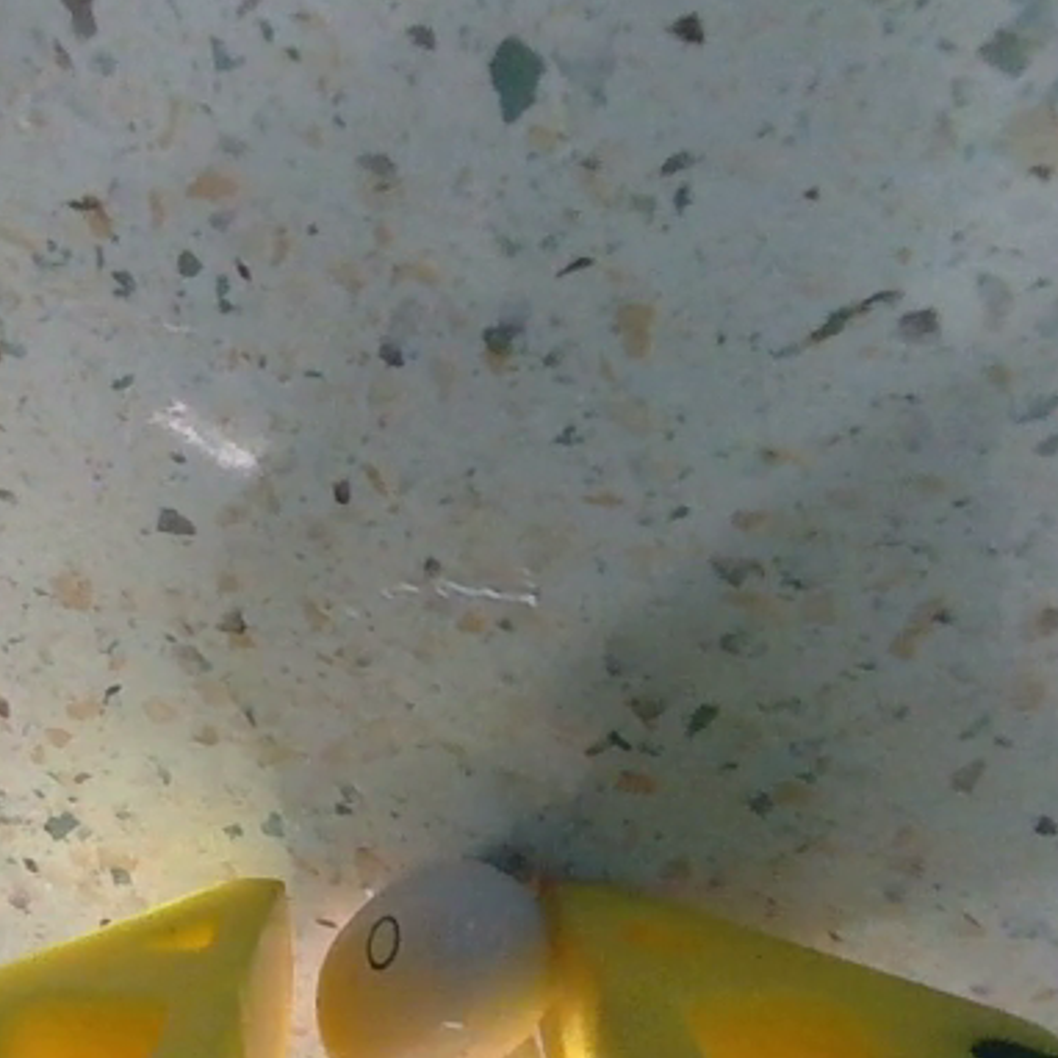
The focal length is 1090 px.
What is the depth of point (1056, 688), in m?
0.073
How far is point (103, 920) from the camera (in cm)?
10.4
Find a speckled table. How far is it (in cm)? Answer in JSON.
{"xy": [339, 272], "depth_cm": 7.2}
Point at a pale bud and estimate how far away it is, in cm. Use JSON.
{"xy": [438, 956], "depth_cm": 8.1}
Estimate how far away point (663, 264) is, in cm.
6.7
